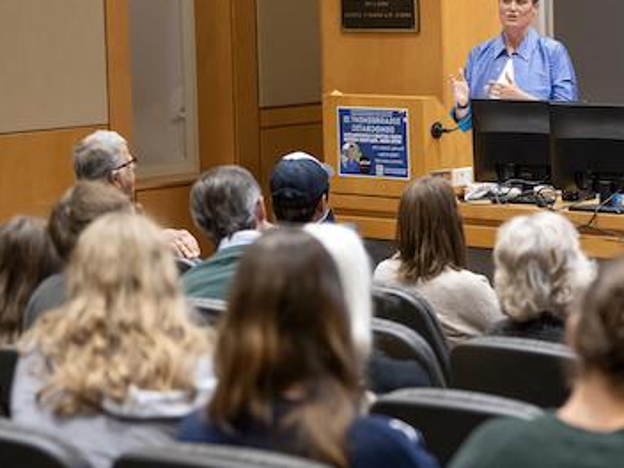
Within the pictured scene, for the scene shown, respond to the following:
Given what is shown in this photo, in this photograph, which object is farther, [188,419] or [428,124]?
[428,124]

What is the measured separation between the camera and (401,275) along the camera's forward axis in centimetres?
495

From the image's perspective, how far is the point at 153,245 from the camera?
130 inches

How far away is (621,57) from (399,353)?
200 inches

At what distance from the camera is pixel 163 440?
10.4 ft

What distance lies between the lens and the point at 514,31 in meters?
7.77

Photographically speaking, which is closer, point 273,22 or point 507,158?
point 507,158

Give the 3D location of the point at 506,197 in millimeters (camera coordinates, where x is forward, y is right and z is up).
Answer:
(7270, 770, 143)

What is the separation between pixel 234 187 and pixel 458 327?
0.70 meters

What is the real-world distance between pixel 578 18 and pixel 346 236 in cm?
548

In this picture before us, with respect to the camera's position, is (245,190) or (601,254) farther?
(601,254)

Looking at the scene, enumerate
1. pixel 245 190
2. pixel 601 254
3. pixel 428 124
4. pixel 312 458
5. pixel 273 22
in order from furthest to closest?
pixel 273 22, pixel 428 124, pixel 601 254, pixel 245 190, pixel 312 458

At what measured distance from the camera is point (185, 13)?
10.3 m

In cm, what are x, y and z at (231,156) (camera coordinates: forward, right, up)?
(1044, -46, 44)

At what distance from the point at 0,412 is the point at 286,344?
1263 millimetres

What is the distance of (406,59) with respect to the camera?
8735 mm

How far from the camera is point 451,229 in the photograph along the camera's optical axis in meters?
4.87

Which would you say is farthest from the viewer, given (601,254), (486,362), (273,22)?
(273,22)

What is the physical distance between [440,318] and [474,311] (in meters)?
0.09

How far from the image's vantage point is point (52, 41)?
9.11 m

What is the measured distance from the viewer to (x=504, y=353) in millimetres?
3717

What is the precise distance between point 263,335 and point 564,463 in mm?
524

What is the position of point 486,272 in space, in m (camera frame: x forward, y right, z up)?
(7.48, 0.71, -0.16)
